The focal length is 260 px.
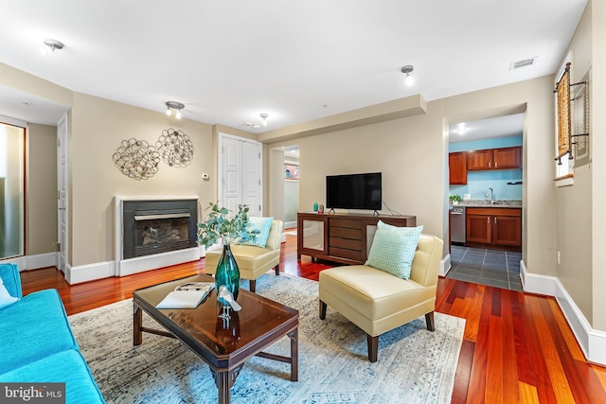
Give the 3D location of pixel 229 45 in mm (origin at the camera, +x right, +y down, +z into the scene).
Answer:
(-642, -1367, 2246)

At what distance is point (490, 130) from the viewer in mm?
4812

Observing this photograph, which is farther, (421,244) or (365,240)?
(365,240)

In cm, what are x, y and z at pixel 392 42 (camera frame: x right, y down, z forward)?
(76, -136, 218)

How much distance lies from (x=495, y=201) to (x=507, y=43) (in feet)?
13.8

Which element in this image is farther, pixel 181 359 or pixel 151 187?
pixel 151 187

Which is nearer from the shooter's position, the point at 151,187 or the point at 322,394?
the point at 322,394

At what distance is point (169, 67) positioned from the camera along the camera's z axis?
8.56ft

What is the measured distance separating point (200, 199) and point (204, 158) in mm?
732

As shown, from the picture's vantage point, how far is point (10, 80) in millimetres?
2600

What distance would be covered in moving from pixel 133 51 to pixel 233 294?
232cm

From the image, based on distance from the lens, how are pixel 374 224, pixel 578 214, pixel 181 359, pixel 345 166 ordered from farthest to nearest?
pixel 345 166
pixel 374 224
pixel 578 214
pixel 181 359

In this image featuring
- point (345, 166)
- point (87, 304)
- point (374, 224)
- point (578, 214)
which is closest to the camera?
point (578, 214)

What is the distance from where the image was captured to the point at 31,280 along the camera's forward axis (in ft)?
10.9

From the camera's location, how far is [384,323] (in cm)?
172

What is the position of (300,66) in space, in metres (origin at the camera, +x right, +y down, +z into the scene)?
(-0.02, -1.37, 2.59)

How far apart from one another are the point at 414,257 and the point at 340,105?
2.48 m

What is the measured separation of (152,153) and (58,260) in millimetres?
2169

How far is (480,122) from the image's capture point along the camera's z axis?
436 cm

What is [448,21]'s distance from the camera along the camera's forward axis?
6.32 feet

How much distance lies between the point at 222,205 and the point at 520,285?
14.8 feet

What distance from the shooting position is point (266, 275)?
11.5 ft

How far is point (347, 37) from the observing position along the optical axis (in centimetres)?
212
